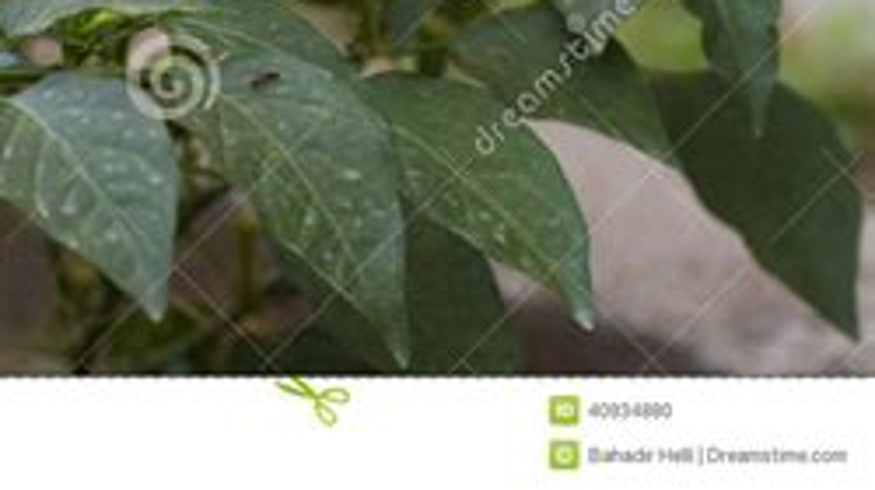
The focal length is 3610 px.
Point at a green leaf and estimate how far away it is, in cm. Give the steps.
Pixel: (316, 180)
Edges: (236, 54), (407, 351)
Size in pixels = sqrt((407 - 236)**2 + (351 - 54)**2) = 343 px
Actual size ~ 6.4 cm
Distance from the camera = focal length * actual size / size in pixels = 3610 * 6.4 / 343 = 67.4 cm
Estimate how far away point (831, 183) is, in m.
0.84
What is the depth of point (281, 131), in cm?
67.9
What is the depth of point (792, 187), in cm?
84.1
